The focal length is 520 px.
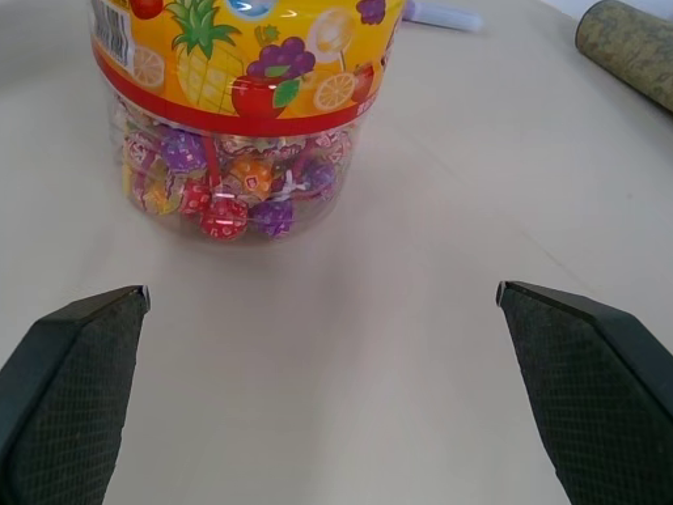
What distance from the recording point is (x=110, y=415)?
7.8cm

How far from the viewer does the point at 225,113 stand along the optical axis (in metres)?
0.20

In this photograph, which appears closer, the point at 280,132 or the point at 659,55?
the point at 280,132

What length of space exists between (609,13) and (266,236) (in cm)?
49.4

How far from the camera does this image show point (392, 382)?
0.24m

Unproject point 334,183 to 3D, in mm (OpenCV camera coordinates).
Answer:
(-1, -36, 275)

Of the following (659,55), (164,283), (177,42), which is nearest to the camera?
(177,42)

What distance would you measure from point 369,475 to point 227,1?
18.4cm

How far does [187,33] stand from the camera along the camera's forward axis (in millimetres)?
181

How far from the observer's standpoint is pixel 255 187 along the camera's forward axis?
0.803 feet

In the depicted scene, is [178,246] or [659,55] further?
[659,55]

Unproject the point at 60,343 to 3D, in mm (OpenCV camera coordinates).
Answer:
(-37, 12, 67)

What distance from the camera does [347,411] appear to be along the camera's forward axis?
22.4cm

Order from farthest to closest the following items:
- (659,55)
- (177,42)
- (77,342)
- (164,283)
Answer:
(659,55) > (164,283) > (177,42) > (77,342)

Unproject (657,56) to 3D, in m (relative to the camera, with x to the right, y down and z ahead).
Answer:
(0.302, -0.184, 0.509)

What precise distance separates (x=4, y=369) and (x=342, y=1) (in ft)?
0.54

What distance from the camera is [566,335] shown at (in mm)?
81

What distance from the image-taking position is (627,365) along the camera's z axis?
0.07 m

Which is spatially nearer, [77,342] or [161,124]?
[77,342]

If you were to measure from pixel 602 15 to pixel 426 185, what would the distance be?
1.206ft

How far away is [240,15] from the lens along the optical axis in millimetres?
177

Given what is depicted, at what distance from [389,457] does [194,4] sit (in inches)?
7.35

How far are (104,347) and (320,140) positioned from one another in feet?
0.57
